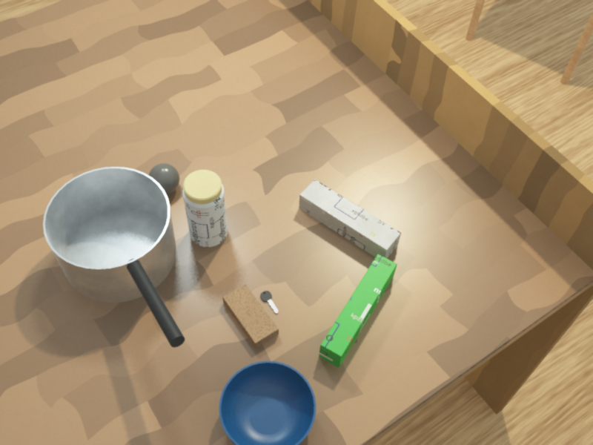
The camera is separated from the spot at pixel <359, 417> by 105 cm.
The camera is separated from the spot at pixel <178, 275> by 118 cm.
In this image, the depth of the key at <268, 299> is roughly 116 cm.
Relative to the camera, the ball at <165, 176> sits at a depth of 123 cm.
